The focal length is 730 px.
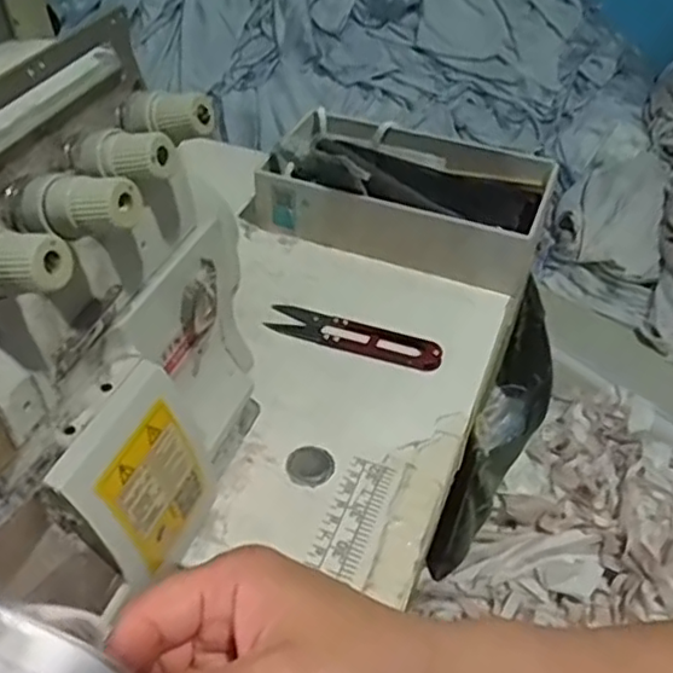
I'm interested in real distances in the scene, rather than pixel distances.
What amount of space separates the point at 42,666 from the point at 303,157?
389 millimetres

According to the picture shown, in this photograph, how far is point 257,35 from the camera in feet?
6.010

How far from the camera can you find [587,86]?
1973 mm

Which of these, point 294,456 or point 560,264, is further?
point 560,264

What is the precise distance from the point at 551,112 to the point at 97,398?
6.282ft

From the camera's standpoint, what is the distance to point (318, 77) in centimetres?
187.0

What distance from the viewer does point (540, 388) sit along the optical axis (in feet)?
1.806

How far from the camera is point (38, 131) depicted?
0.254 metres

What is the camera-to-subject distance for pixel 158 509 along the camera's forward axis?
0.316 m

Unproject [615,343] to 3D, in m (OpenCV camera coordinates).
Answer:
(0.646, 0.017, 1.677)

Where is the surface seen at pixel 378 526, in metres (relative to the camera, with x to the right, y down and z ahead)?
(0.022, 0.101, 0.386)

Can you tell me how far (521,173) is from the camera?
22.39 inches

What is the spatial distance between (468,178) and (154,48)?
1.549 meters

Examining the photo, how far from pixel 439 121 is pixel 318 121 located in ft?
4.632

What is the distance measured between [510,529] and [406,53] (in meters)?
1.445

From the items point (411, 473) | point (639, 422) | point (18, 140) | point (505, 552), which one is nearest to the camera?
point (18, 140)

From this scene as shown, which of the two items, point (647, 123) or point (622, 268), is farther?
point (647, 123)

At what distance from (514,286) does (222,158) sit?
283 mm

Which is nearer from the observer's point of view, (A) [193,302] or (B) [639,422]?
(A) [193,302]

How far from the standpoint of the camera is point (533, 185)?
570 mm

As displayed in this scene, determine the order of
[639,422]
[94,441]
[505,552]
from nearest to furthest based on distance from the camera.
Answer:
1. [94,441]
2. [505,552]
3. [639,422]

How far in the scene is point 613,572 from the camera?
2.557 feet

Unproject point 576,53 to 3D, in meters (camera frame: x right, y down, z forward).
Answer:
(0.652, -0.766, 1.964)
